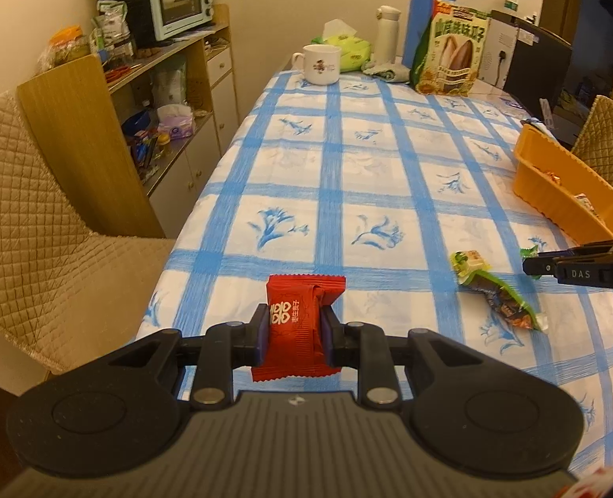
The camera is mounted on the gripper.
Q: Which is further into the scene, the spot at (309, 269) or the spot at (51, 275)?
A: the spot at (51, 275)
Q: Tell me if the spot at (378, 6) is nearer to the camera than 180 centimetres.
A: yes
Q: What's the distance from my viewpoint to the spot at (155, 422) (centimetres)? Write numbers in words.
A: five centimetres
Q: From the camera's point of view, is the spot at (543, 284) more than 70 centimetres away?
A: no
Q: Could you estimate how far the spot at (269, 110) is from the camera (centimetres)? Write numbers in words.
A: forty-nine centimetres
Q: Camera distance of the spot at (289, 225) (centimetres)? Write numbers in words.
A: thirty-two centimetres
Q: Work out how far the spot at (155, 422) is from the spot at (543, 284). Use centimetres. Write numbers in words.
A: thirty-nine centimetres
